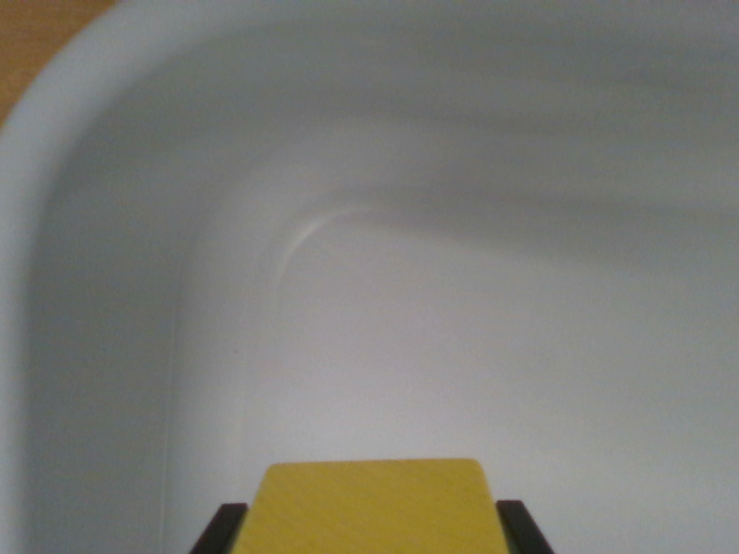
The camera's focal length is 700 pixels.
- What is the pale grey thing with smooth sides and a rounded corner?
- It is a plastic tub or bin, seen from above.
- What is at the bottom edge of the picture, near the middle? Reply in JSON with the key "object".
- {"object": "a yellow part with dark pieces on both sides, likely the gripper"}
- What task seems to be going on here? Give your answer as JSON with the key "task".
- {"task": "unclear; the camera is looking down into a container, and no item is seen being picked up or put down"}
- From this vantage point, how far off is the white tub at 104,346? No need to be exact.
- 23 centimetres.
- Does point 357,59 lie farther from the camera than point 524,119? True or false?
- False.
